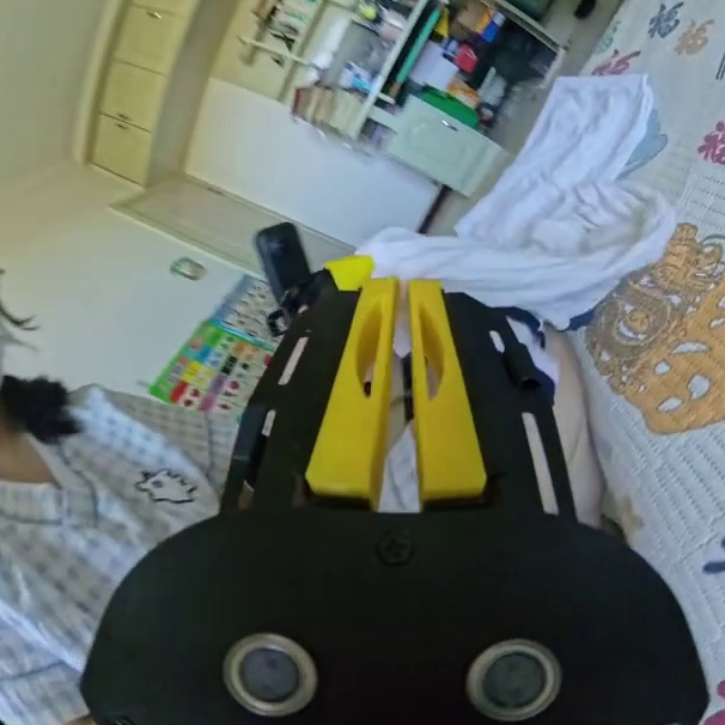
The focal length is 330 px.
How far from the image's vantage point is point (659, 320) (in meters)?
0.202

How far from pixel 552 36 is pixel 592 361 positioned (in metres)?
2.022

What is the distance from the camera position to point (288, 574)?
0.050 m

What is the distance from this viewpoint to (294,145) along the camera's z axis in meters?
2.109

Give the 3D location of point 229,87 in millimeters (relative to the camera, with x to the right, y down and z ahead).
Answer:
(-1052, -1913, 1802)

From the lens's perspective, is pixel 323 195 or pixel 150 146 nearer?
pixel 150 146

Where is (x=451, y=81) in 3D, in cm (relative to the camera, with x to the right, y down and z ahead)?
(52.8, -171.1, 153.5)

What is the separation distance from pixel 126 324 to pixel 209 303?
419 mm

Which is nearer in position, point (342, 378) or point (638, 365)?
point (342, 378)

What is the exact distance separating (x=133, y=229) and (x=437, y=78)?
82.00 inches

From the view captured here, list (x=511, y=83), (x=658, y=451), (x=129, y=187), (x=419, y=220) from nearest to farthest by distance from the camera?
(x=658, y=451)
(x=511, y=83)
(x=129, y=187)
(x=419, y=220)

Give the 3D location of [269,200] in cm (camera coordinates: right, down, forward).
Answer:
(-77.5, -126.1, 242.7)

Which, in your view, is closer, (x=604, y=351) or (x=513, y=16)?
(x=604, y=351)

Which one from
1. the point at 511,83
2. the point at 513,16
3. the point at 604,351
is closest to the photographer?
the point at 604,351

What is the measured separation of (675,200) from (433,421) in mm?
324

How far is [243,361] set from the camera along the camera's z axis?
1.377 meters

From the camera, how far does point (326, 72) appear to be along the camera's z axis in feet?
5.432

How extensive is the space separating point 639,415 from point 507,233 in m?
0.342

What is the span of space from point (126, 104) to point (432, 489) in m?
2.686

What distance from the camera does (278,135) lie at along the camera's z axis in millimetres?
2060

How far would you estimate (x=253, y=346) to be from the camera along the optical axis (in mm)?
1454

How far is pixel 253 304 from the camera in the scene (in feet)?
5.361

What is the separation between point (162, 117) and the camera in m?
1.608
